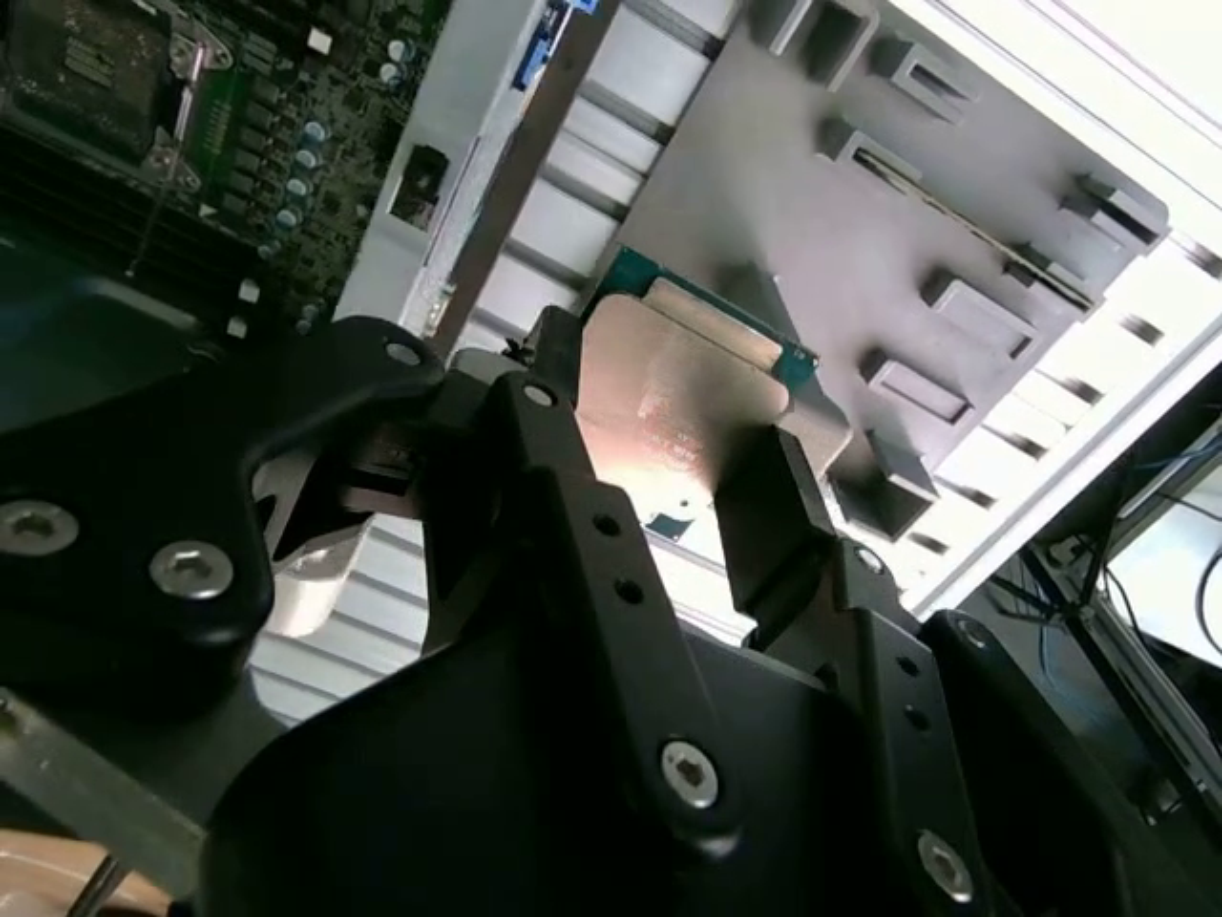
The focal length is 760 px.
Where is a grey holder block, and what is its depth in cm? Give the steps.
Position in the image: (909, 65)
Edge pixels: (878, 45), (966, 106)
Size in pixels = sqrt((966 - 878)^2 + (106 - 45)^2) = 107 px
Real size ≈ 4.4 cm
Depth = focal length * real size / size in pixels = 760 * 4.4 / 107 = 31.3 cm
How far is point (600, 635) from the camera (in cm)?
7.0
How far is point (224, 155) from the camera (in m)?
0.32
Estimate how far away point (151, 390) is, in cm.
7.9
